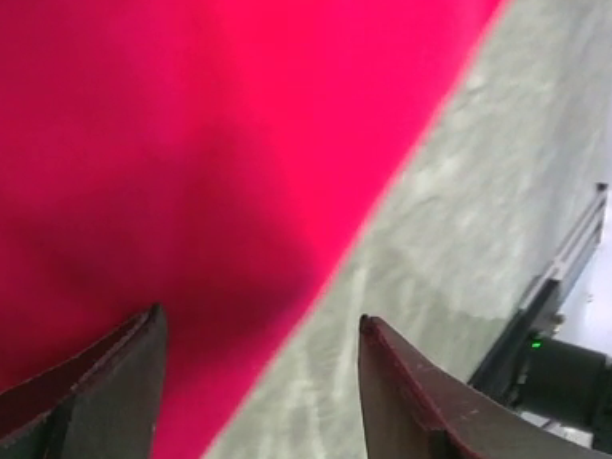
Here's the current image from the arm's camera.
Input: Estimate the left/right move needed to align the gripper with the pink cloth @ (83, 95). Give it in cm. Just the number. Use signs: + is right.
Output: -3.2
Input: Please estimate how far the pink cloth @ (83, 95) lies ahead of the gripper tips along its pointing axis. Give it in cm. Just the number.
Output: 1.5
